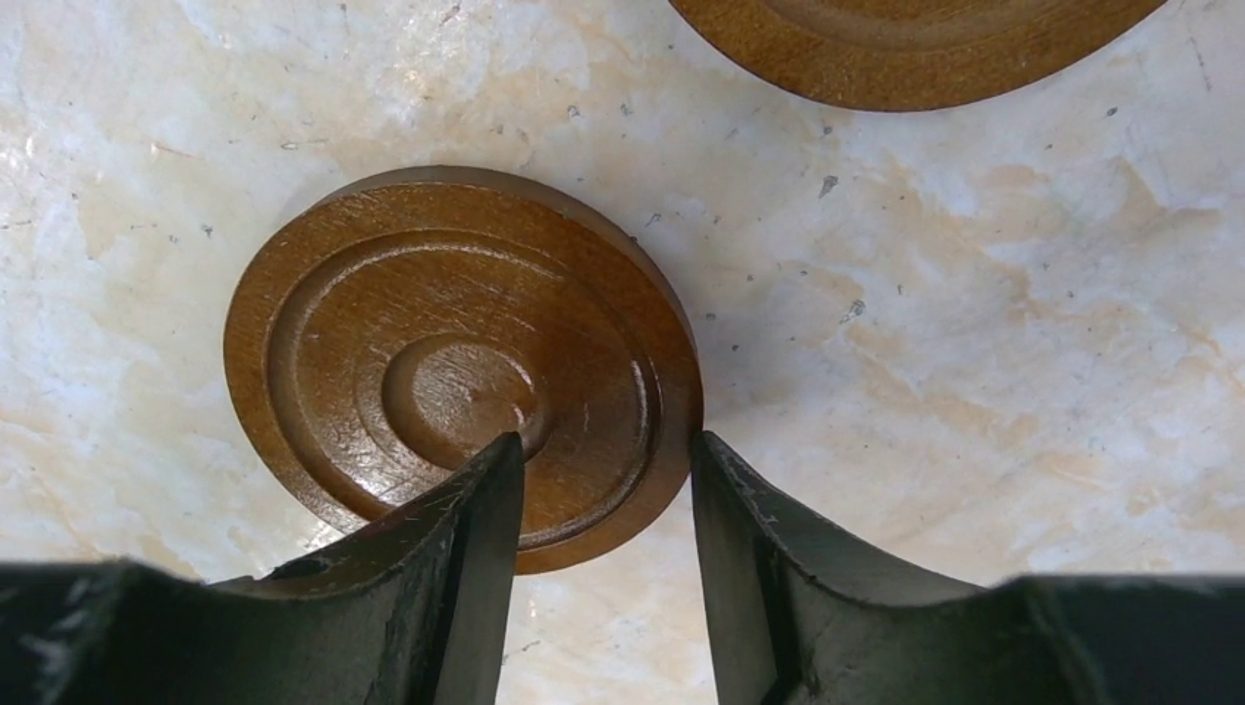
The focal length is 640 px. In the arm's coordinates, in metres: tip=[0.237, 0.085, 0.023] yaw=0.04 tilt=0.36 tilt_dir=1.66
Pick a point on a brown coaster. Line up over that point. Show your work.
Brown coaster: at (455, 315)
Going straight down, the gripper lands at: (606, 436)
Offset right in the picture ≈ -0.033 m
Offset up in the picture ≈ 0.030 m
Picture right, in the arm's axes = (cos(yaw), sin(yaw)) = (cos(0.04), sin(0.04)) = (0.999, 0.040)
Picture up, in the arm's axes = (-sin(yaw), cos(yaw)) = (-0.040, 0.999)
Move = offset right × picture right + offset up × picture up = -0.033 × (0.999, 0.040) + 0.030 × (-0.040, 0.999) = (-0.034, 0.029) m
New position = tip + move = (0.237, 0.085) + (-0.034, 0.029) = (0.203, 0.114) m
Distance to move = √((-0.034)² + 0.029²) = 0.045 m
Lined up before moving (within 0.02 m)? 0.045 ≥ 0.02, so no
